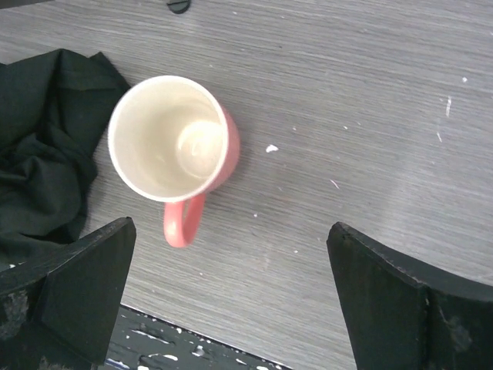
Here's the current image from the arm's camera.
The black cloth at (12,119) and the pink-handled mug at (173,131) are 144 mm apart.
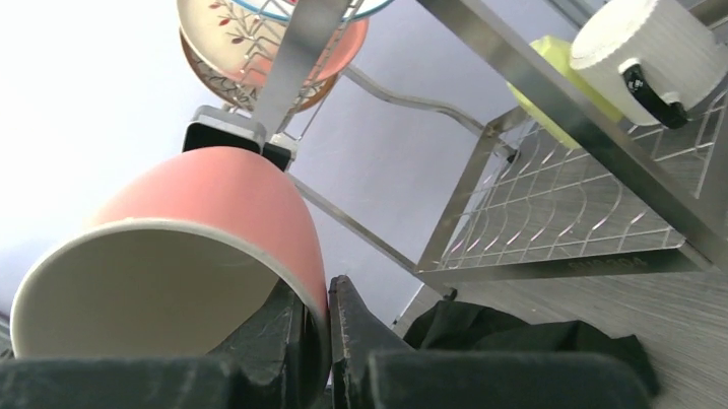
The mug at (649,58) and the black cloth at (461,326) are 291 mm apart.
